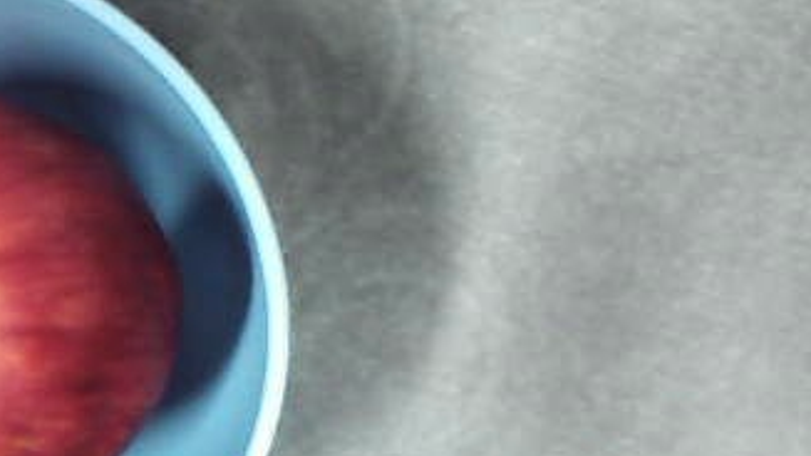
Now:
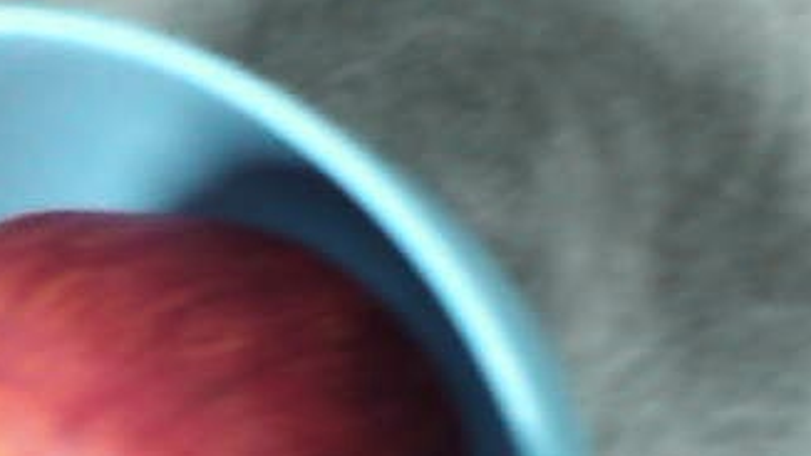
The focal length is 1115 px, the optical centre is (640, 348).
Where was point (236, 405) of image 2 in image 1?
[55, 186]
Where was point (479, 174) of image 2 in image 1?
hidden
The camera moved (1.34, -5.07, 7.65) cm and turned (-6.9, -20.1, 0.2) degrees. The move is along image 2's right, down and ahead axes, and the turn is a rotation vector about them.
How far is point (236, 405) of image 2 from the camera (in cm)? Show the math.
Match in image 1: (55, 186)
Lens distortion: small
With the camera's turn undone = (55, 186) rotated by (6.9, 20.1, -0.2) degrees = (484, 71)
Shift in y = 71 - 405 = -334 px
Pixels from centre = 71 - 348 = -277 px
Depth = (focal length · move down - pixels from centre · move ahead) / shift = (1115 · (-5.07) - (-277) · 7.65) / (-334) = (-5653.05 - (-2119.05)) / (-334) = -3534 / (-334) = 10.6 cm
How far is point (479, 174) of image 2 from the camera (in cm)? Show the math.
Match in image 1: hidden, so can't triangulate
Estimated depth ≈ 15.7 cm
